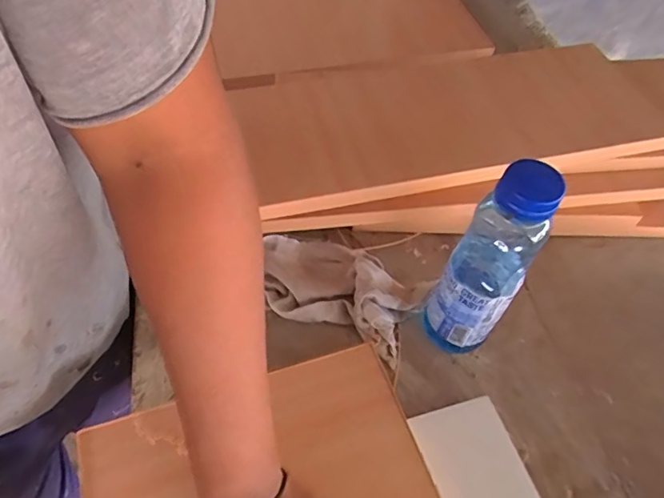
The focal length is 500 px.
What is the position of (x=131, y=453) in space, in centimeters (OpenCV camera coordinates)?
(-14.6, 14.8, 36.7)

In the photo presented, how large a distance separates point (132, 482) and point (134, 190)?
8.85 inches

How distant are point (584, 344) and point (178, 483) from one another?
39.0 cm

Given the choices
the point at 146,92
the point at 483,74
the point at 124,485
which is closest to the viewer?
the point at 146,92

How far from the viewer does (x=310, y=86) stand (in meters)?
0.54

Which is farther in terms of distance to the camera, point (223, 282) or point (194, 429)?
point (194, 429)

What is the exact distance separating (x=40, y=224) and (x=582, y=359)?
0.47m

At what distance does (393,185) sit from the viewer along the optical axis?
465 mm

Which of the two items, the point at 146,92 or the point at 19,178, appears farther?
the point at 19,178

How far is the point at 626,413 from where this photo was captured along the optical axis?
0.46m

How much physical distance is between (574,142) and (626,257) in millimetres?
171

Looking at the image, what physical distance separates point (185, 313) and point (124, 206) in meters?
0.06

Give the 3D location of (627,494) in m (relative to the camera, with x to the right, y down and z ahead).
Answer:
(0.248, 0.206, 0.423)

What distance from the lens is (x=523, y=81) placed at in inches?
22.05

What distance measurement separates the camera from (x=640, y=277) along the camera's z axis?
559mm

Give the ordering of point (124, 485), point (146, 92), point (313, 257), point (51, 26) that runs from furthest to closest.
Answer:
point (313, 257)
point (124, 485)
point (146, 92)
point (51, 26)

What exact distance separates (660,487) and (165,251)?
17.51 inches

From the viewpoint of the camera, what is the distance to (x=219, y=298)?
0.874ft

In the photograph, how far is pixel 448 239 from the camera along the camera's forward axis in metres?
0.57

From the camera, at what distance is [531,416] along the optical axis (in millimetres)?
456

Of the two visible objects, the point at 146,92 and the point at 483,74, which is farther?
the point at 483,74

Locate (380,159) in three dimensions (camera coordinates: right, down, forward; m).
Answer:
(0.047, -0.086, 0.485)

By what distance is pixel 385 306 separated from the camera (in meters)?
0.50
